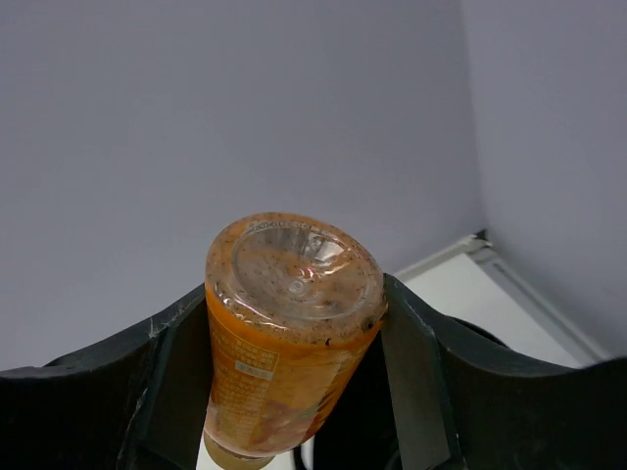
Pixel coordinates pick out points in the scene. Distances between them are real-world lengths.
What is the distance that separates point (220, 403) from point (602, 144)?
0.453 meters

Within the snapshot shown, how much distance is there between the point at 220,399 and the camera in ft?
0.416

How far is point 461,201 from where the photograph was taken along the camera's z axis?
0.680 metres

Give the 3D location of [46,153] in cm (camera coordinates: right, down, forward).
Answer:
(-31.6, -10.0, 45.0)

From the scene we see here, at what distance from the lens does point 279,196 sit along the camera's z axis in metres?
0.572

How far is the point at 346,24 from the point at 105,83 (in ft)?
0.938

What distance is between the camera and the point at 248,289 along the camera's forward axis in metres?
0.108

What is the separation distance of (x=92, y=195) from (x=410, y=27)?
45.9 cm

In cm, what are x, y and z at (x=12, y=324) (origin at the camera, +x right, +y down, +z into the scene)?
(-45.1, 12.9, 57.0)

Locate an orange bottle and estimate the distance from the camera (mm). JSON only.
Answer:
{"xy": [289, 333], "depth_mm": 99}

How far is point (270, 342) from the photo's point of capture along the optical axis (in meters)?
0.100

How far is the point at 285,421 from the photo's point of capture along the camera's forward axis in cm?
12.8

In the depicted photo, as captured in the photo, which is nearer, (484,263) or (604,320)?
(604,320)

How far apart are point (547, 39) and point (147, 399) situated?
493mm

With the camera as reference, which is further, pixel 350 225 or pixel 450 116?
pixel 350 225

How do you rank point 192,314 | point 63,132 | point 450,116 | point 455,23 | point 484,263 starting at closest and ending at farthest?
1. point 192,314
2. point 63,132
3. point 455,23
4. point 450,116
5. point 484,263

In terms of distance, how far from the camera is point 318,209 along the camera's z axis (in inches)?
23.83

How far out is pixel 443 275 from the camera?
26.75 inches
